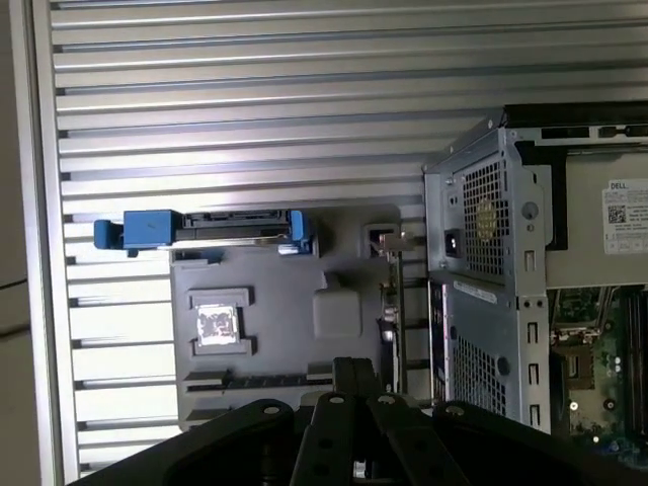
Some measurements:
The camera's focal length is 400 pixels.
The image puts point (299, 57) at a depth of 37.6cm.
The estimated depth of point (581, 90) from the camera is 37.7cm.
Measured in 3D, the distance from point (198, 391) to point (52, 383) is 15.2cm.
Relative to the camera, point (52, 383) sits at a depth of 37.8cm.
The depth at point (142, 225) is 21.8cm.
